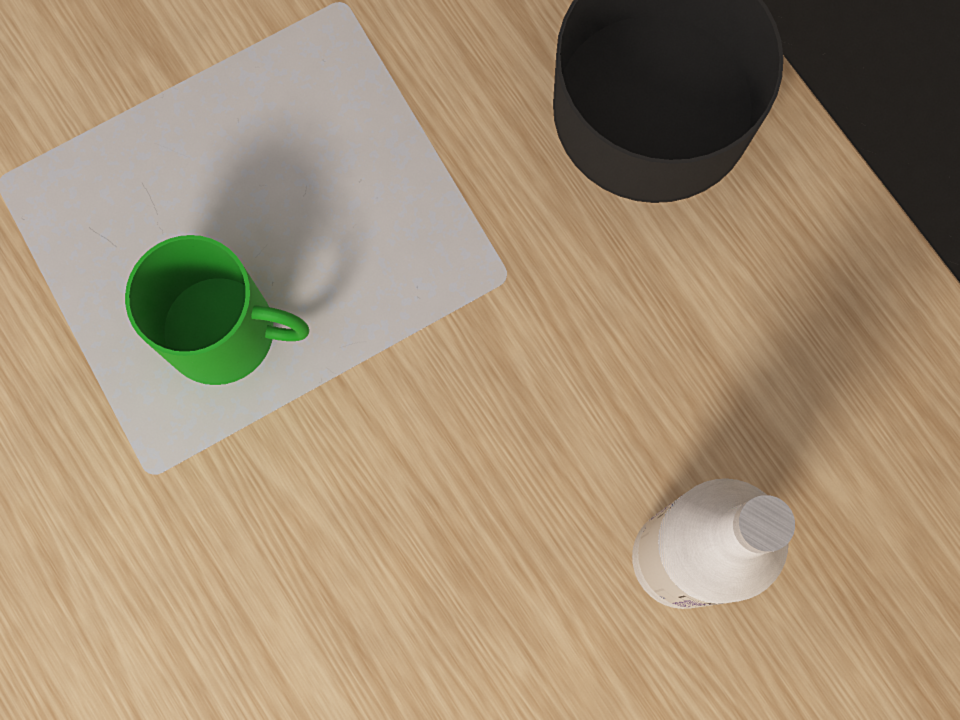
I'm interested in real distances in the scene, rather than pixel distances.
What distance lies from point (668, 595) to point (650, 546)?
0.156 feet

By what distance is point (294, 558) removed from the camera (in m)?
0.98

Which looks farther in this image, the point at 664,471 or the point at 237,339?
the point at 664,471

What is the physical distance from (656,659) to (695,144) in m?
0.41

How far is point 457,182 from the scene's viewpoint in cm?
104.8

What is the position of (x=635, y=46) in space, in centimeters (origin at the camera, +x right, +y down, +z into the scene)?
(12.8, -25.9, 106.8)

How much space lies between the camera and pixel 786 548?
2.612ft

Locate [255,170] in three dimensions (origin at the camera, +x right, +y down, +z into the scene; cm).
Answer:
(-18.2, -15.4, 105.0)

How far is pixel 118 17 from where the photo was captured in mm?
1079

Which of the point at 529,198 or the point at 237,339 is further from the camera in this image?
the point at 529,198

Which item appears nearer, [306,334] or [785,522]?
[785,522]

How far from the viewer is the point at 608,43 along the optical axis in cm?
106.9

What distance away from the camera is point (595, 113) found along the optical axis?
1.06 meters

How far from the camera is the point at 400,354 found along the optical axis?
1018mm

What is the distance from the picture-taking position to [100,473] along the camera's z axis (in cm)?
99.9

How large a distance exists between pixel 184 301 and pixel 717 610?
477 mm

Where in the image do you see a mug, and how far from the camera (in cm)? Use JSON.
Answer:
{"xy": [202, 309], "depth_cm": 102.1}

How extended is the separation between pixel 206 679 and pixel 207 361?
240 mm
